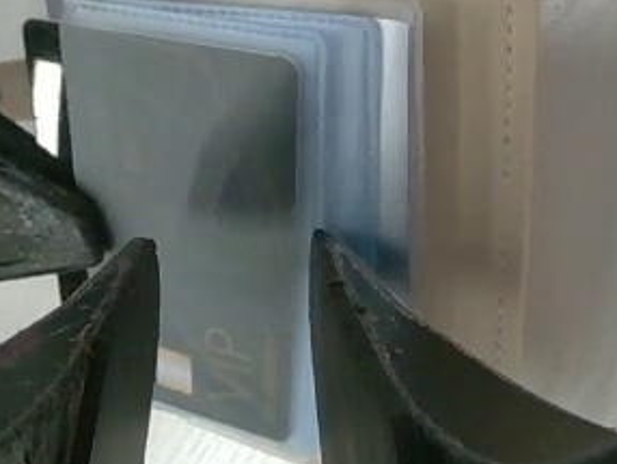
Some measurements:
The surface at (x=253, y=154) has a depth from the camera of 14 centimeters.
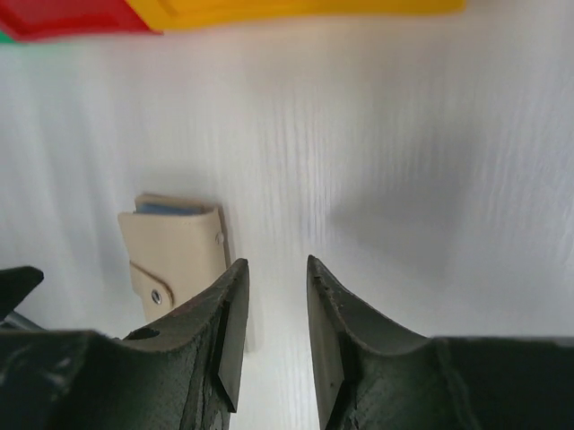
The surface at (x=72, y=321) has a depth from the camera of 37 centimeters.
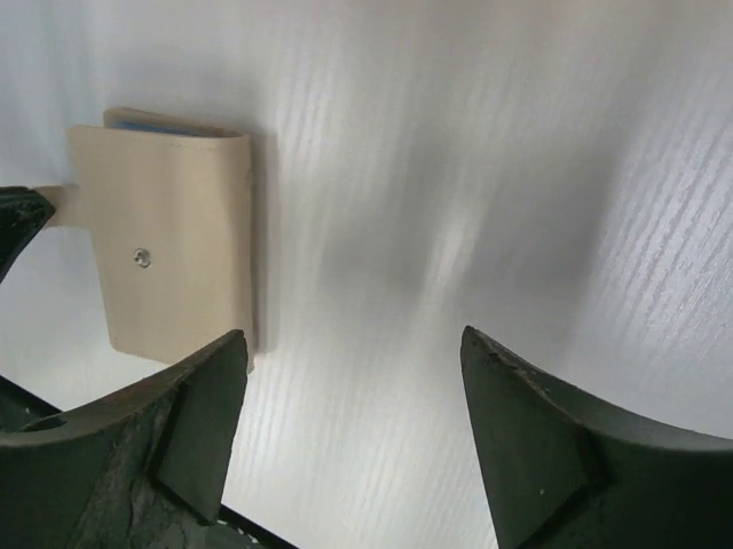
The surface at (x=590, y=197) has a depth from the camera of 14 centimeters.
